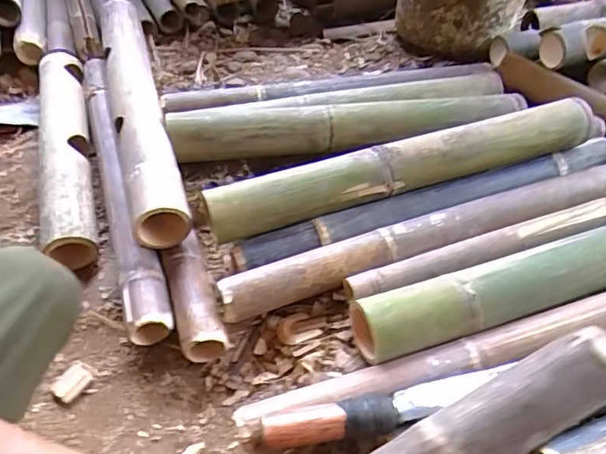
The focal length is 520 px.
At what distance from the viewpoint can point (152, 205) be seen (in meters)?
0.66

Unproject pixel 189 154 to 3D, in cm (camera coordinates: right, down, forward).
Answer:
(-17.6, -11.4, 81.5)

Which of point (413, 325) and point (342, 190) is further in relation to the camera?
point (342, 190)

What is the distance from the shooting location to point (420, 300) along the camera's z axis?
59.3 centimetres

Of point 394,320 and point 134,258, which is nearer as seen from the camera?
point 394,320

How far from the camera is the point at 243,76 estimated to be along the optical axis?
1.10 metres

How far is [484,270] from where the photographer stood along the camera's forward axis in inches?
24.59

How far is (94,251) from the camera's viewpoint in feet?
2.43

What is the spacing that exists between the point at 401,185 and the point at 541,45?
0.53 metres

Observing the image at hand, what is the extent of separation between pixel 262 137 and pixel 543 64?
0.58m

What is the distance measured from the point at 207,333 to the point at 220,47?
0.76 m

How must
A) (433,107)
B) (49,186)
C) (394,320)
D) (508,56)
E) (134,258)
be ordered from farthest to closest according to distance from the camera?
(508,56), (433,107), (49,186), (134,258), (394,320)

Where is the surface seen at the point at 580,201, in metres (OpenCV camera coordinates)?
(0.414, -0.039, 0.779)

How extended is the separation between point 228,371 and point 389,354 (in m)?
0.21

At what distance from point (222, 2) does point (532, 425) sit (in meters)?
1.06

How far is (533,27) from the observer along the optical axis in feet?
3.63

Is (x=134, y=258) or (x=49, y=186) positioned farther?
(x=49, y=186)

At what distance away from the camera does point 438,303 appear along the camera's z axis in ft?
1.94

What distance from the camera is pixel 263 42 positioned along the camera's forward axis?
114.4 centimetres

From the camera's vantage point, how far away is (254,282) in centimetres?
65.2

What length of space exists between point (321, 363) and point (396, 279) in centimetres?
13.9

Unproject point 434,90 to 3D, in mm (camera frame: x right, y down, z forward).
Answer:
(243, -253, 969)

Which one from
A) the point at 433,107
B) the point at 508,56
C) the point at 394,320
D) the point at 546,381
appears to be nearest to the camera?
the point at 546,381
